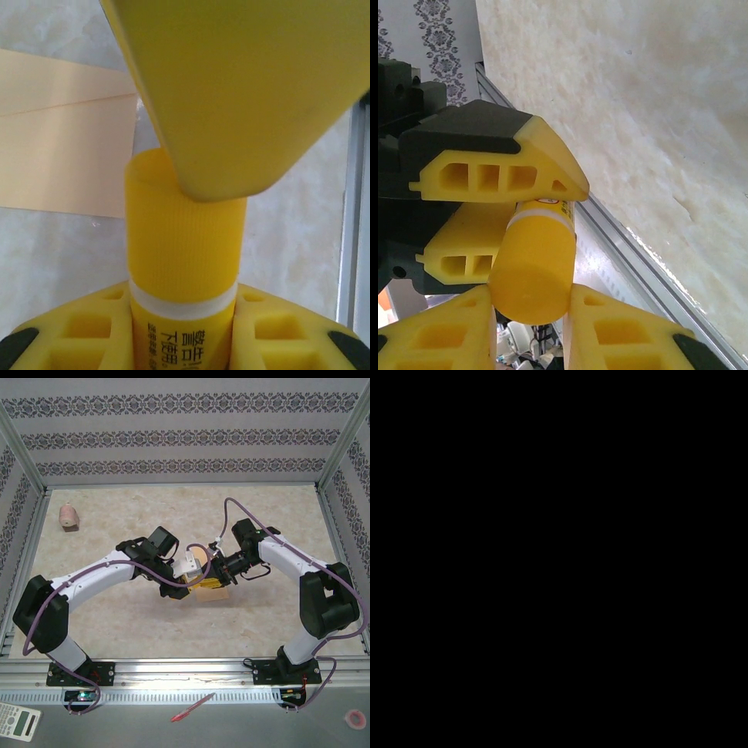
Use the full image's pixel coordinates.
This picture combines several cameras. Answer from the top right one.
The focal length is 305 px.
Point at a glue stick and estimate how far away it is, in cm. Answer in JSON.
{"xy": [537, 262], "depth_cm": 8.3}
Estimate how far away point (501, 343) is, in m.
1.043
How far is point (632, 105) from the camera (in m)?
0.256
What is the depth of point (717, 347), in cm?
25.3
